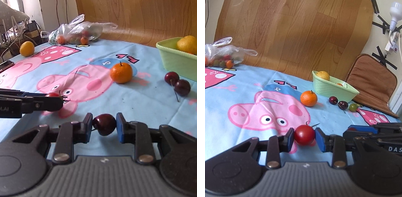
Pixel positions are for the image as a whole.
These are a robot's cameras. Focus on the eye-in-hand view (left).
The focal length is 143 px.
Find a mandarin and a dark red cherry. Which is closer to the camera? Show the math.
Mandarin: at (121, 72), depth ≈ 25.0 cm
Dark red cherry: at (104, 124), depth ≈ 13.4 cm
Compare the depths: 13.4 < 25.0
Answer: dark red cherry
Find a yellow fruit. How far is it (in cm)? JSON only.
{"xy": [188, 44], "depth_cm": 29.3}
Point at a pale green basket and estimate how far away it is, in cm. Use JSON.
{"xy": [193, 65], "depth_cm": 22.2}
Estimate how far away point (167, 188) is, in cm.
3.6
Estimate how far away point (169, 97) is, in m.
0.209
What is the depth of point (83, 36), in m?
0.533
